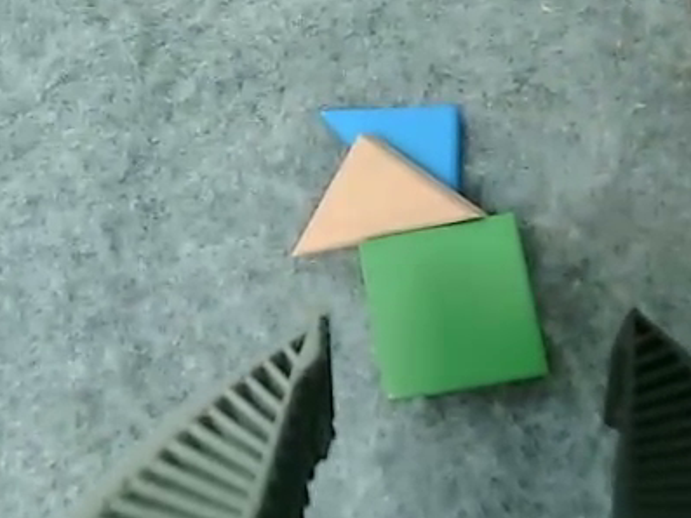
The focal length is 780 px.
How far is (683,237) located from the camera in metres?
0.15

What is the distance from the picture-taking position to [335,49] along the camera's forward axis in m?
0.19

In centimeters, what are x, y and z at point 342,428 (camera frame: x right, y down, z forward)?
(-0.1, 3.5, 16.4)

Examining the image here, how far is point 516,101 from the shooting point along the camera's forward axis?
17.1 centimetres

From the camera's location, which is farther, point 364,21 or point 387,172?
point 364,21

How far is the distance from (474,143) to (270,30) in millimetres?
61

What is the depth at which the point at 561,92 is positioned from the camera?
16.8cm

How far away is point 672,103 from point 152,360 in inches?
4.97

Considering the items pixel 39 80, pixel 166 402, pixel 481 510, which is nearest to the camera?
pixel 481 510

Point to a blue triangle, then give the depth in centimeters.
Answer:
(408, 132), 16.9 centimeters

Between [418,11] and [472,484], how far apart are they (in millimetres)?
107

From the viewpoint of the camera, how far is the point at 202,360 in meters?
0.18

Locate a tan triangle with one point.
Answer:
(383, 204)

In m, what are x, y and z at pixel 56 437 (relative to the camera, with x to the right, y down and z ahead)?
(-0.063, 0.039, 0.182)

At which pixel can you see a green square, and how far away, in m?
[451, 303], 0.151 m

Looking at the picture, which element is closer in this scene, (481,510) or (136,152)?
(481,510)

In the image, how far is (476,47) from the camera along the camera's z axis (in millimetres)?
177

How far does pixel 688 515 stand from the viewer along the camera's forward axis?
0.290ft

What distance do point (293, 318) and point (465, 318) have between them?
4.1cm

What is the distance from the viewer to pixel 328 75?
186 millimetres
